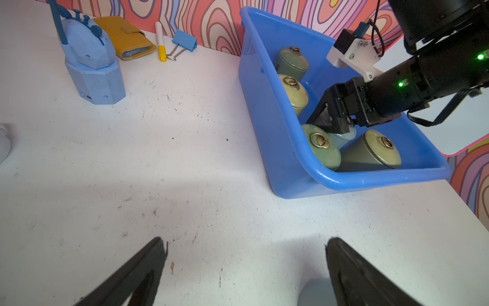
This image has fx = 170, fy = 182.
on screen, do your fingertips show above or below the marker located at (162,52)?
below
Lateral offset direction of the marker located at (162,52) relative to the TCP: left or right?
left
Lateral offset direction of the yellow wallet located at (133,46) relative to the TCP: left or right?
left
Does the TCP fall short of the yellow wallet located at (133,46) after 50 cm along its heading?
no
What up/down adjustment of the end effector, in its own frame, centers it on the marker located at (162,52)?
up 9.7 cm
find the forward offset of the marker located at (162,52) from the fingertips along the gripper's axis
~35.1 cm
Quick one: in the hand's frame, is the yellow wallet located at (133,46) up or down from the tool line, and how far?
up 10.7 cm
